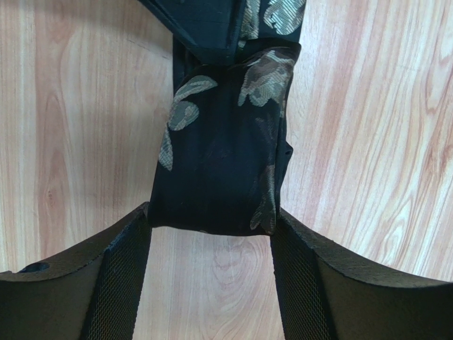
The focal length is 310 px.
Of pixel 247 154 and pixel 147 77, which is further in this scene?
pixel 147 77

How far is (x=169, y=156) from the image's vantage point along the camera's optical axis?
0.113 metres

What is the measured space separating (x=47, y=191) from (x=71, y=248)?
8.1 centimetres

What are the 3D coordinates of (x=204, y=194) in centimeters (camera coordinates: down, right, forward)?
(0.9, -0.8, 11.2)

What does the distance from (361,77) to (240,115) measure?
8.1cm

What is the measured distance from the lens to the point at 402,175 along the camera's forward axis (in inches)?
6.73

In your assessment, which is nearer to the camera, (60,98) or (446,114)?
(60,98)

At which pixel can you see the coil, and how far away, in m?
[221,155], 0.110 m

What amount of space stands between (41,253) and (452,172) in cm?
23.1

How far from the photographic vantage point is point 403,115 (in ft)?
0.535

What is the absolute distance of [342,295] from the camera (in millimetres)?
66

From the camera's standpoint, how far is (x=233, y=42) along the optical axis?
4.77 inches

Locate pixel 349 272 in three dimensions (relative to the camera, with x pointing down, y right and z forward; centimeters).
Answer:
(2.5, 2.9, 7.5)

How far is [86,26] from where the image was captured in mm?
139

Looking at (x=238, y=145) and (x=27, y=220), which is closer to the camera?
(x=238, y=145)

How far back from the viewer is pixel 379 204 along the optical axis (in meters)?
0.174

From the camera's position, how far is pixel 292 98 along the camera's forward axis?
0.510ft

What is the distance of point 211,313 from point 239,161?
4.48 inches
